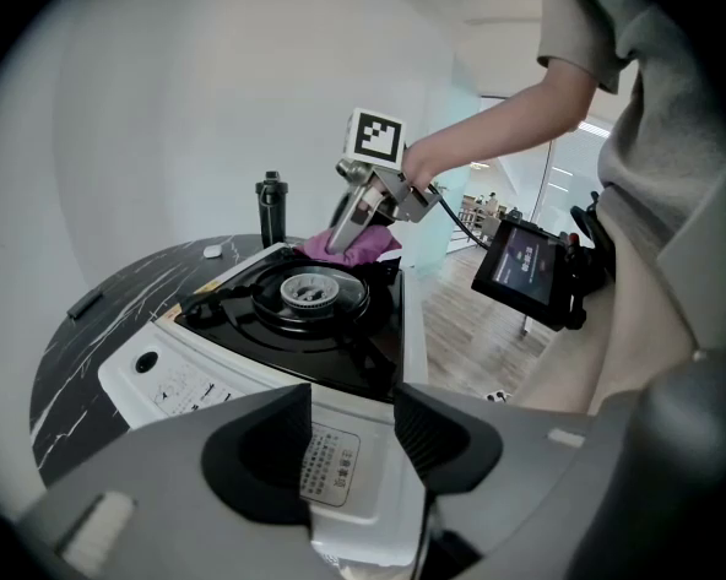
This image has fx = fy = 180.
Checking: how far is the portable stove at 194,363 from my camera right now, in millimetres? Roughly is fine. 98
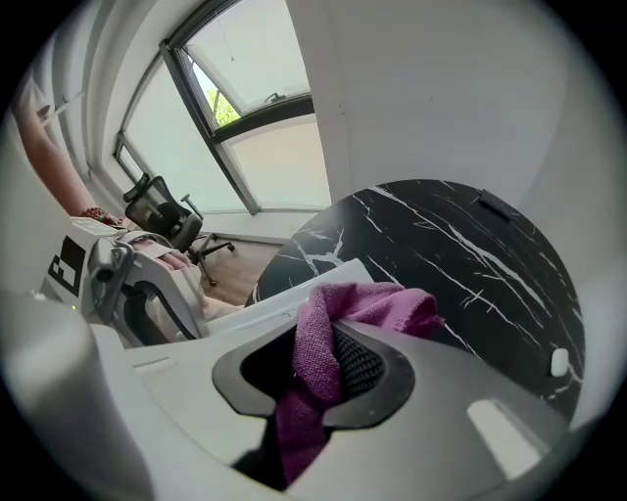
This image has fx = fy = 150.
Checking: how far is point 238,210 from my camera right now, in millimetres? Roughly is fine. 1494
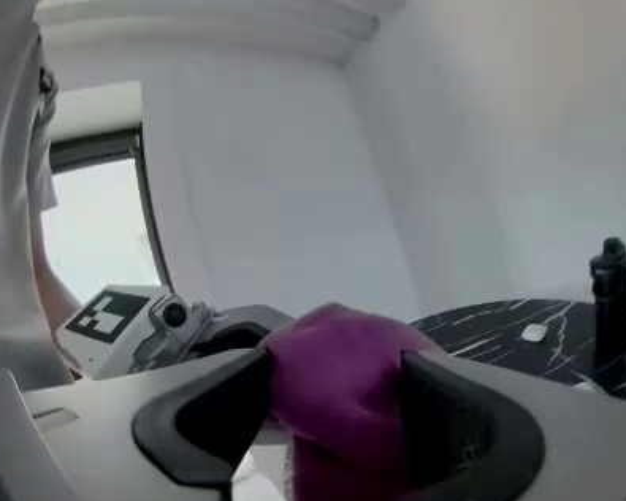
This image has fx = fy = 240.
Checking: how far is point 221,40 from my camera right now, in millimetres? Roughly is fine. 765
